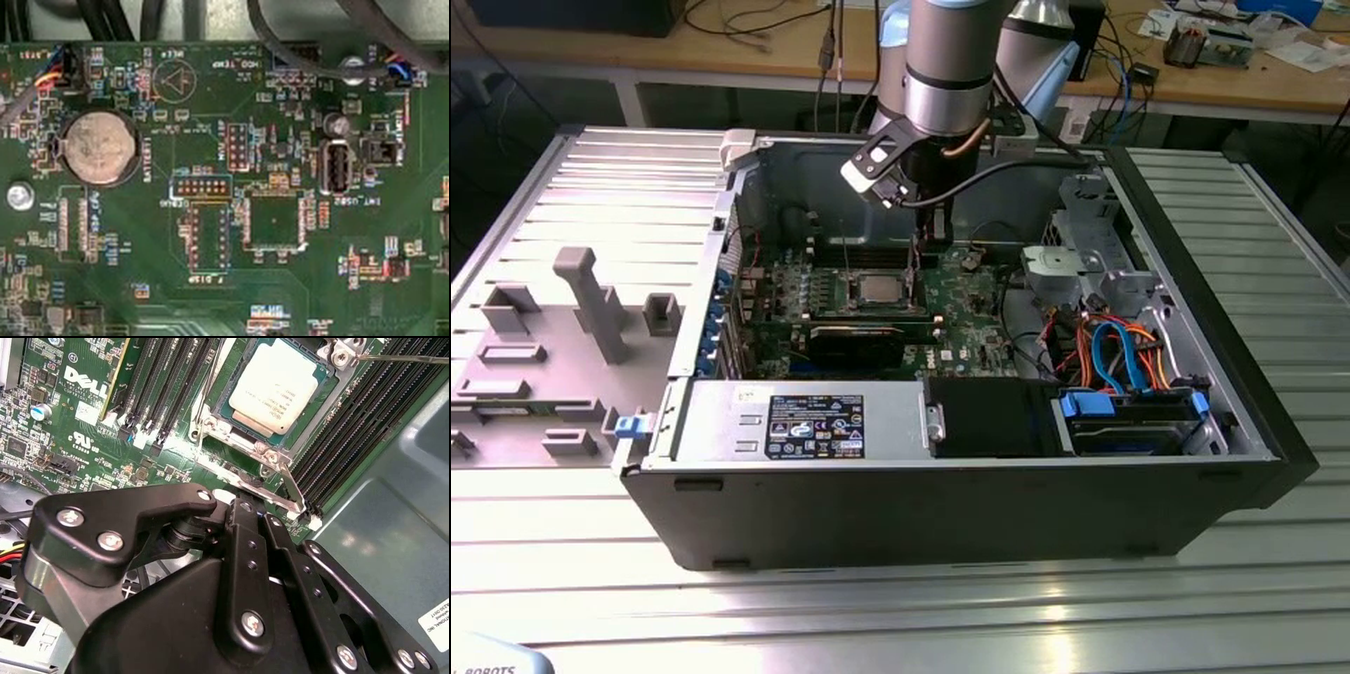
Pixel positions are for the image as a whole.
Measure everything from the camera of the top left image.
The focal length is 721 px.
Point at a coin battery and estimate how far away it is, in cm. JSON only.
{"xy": [95, 148], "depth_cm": 19.9}
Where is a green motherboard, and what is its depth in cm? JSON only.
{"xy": [255, 242], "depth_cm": 20.4}
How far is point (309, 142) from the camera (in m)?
0.204
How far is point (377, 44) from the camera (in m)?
0.203
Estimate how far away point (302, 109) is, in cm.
20.4
